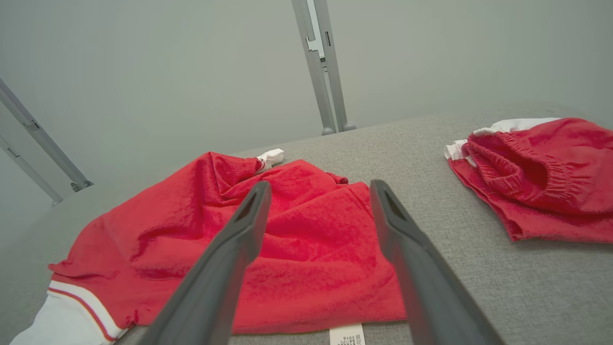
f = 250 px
Q: Give a pixel on a red cloth, and its distance along the optical axis in cm. Not visible? Then just say "null".
A: (x=301, y=249), 24.8 cm
